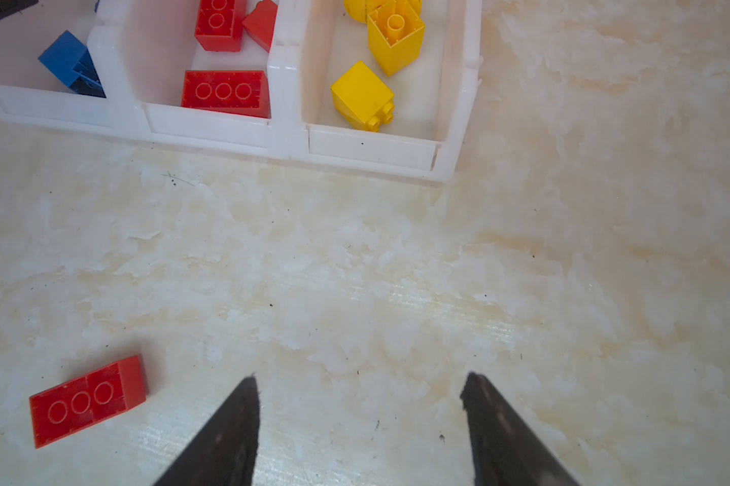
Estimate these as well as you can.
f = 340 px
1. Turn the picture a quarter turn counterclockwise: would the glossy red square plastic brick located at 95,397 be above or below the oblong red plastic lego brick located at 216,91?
below
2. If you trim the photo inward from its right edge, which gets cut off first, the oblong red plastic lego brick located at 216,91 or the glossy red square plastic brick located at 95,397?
the oblong red plastic lego brick
